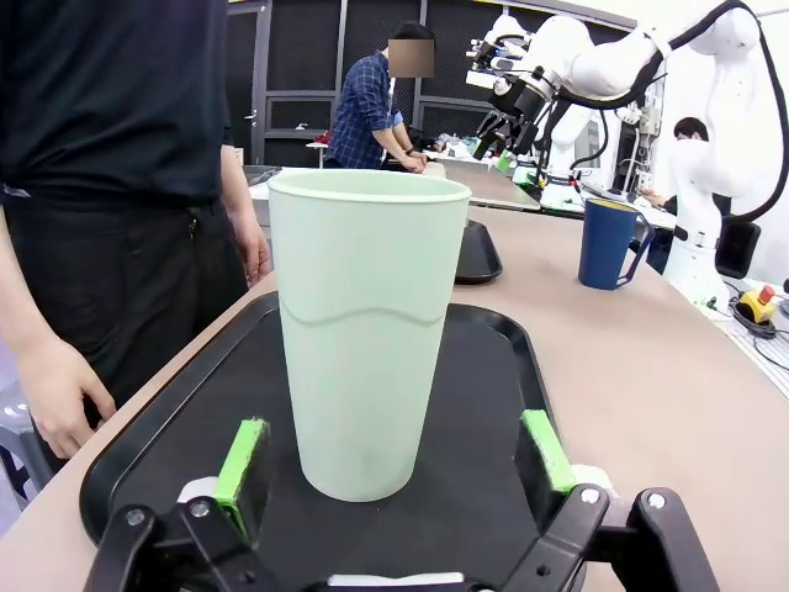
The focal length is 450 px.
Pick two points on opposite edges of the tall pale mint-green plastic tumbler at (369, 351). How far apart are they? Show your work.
Actual span ≈ 16.9 cm
Edges: (369, 172), (369, 500)
Apparent span = 500 - 172 = 328 px
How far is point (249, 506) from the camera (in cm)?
10.5
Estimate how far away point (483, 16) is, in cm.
387.3
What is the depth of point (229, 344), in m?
0.35
